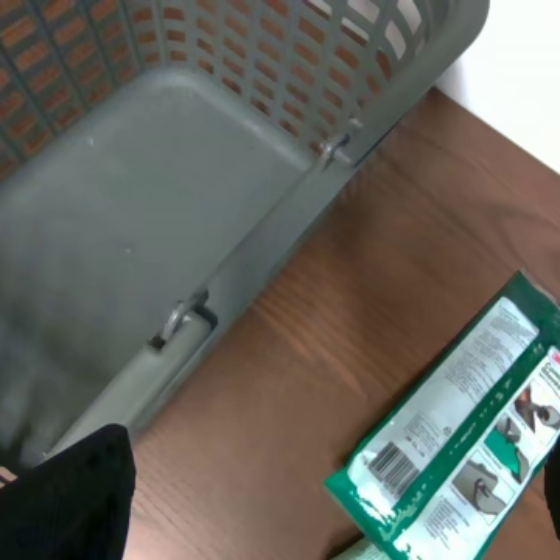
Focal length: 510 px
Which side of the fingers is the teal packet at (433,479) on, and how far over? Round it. Right 7 centimetres
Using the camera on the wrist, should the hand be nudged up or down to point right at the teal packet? Down
